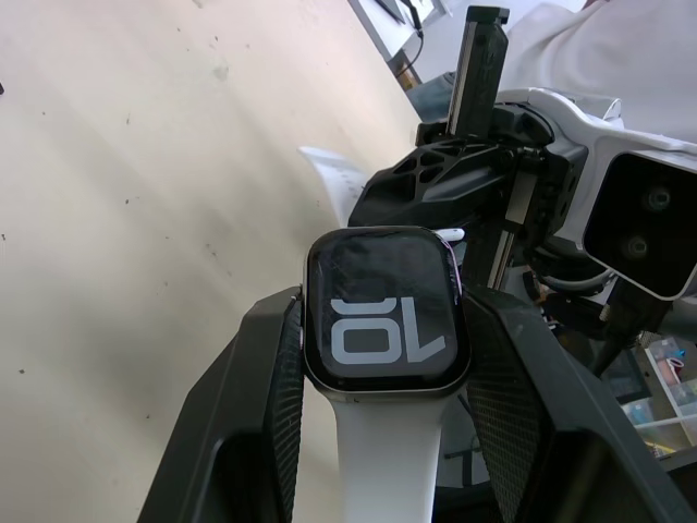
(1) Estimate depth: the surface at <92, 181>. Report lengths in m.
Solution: Close to 0.160 meters.
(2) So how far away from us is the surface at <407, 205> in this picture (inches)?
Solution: Maybe 4.8 inches.
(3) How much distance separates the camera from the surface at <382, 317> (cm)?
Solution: It's about 9.1 centimeters away.
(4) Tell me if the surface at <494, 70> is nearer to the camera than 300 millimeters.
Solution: Yes
